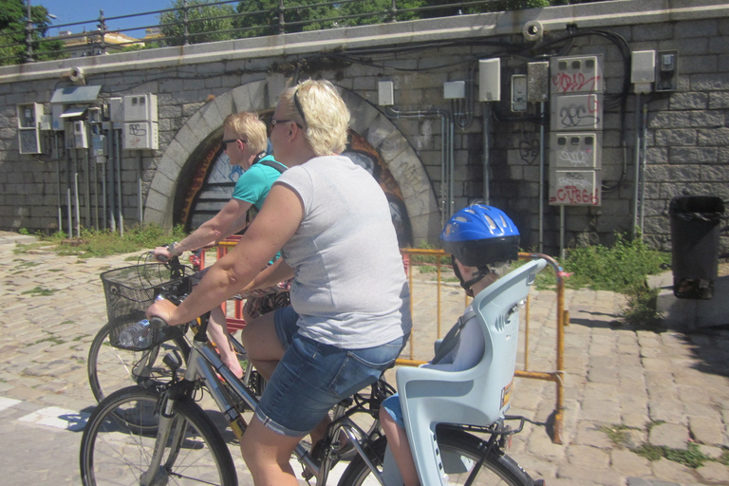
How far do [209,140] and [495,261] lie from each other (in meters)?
9.89

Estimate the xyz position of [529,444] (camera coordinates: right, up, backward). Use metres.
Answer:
(1.00, -1.23, -3.69)

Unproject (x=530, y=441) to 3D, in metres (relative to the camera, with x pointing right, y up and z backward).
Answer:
(1.02, -1.22, -3.73)

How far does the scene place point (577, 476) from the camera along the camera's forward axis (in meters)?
3.33

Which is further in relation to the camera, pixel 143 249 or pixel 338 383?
pixel 143 249

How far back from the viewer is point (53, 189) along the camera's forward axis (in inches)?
506

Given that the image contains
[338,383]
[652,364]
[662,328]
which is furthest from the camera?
[662,328]

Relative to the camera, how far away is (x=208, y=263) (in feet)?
30.9

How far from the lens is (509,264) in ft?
7.07

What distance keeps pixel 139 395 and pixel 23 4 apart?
113 ft

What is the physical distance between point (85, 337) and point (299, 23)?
19.6 ft

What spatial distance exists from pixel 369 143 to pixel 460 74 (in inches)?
70.5

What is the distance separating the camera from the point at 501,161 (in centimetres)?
890

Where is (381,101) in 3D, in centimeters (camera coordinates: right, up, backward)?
(26, 220, -943)

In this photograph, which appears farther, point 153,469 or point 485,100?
point 485,100

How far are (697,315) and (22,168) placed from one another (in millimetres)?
13108

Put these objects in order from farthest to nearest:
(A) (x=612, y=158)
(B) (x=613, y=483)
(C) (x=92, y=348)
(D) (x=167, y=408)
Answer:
(A) (x=612, y=158)
(C) (x=92, y=348)
(B) (x=613, y=483)
(D) (x=167, y=408)

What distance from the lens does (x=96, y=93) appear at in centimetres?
1205

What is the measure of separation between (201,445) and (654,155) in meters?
7.46

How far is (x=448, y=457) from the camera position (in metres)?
2.09

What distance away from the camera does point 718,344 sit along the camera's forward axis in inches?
216

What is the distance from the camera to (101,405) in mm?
2709
